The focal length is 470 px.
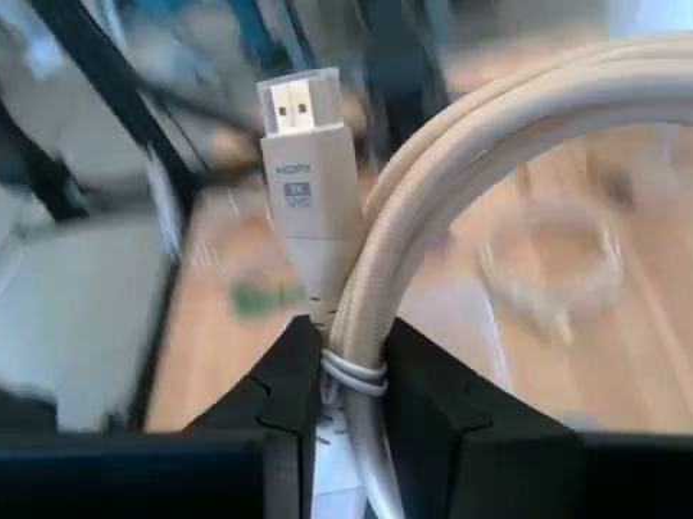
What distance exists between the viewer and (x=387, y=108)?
65.1 centimetres

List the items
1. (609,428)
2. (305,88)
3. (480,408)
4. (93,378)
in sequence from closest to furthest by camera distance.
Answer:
(480,408)
(305,88)
(609,428)
(93,378)

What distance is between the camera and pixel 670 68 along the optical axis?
0.091m

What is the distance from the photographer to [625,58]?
3.60 inches

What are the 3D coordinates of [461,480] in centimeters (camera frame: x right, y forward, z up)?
(1.5, 6.3, -2.9)

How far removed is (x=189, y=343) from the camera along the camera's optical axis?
23.27 inches

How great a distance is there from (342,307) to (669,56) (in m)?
0.077

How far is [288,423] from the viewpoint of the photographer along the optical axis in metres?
0.061

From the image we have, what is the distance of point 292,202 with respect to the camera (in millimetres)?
94

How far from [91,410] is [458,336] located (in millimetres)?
496

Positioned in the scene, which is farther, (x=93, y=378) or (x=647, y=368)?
(x=93, y=378)

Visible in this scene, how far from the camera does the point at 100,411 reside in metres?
0.609

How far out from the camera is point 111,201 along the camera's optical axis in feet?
2.574

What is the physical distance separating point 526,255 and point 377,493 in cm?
48.9

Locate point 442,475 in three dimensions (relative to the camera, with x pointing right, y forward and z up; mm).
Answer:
(14, 69, -31)

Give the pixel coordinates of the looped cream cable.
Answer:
(426, 188)

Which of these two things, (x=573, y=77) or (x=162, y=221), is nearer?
(x=573, y=77)

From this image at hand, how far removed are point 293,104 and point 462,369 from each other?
2.29 inches
